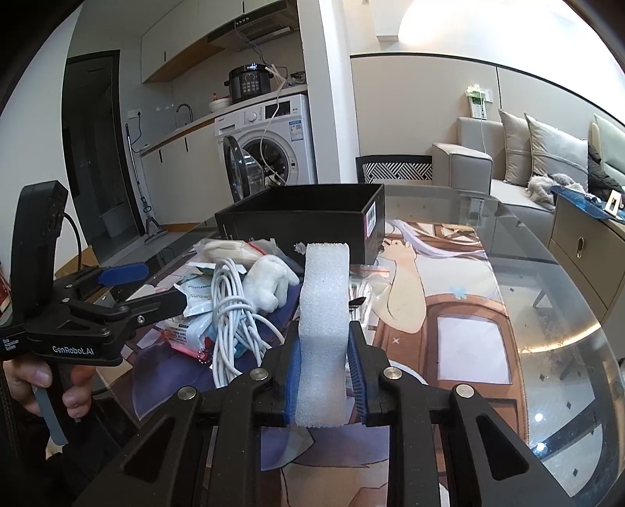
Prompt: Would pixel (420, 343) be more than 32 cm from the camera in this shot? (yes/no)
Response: No.

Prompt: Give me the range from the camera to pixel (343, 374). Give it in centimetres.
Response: About 10.1 cm.

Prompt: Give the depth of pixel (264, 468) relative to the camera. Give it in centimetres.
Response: About 9.5 cm.

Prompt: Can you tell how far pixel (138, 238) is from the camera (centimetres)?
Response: About 182.9 cm.

